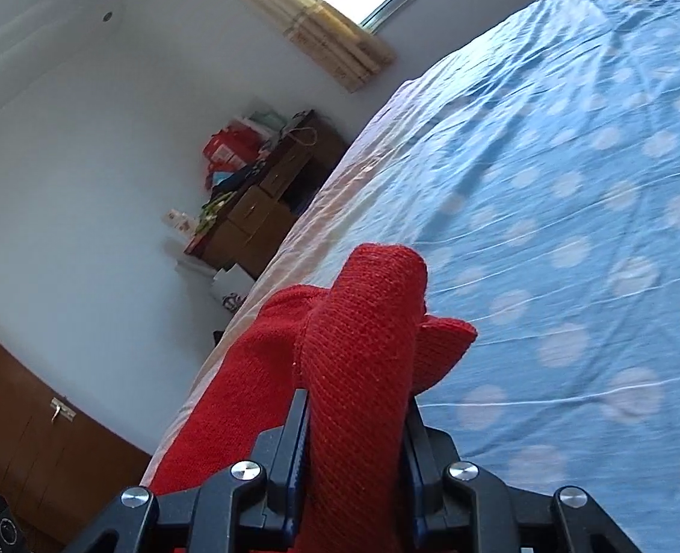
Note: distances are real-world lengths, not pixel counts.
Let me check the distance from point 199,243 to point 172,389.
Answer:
Around 2.8 ft
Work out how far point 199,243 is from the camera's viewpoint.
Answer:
Around 6.6 ft
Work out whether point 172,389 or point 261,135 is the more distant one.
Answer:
Point 261,135
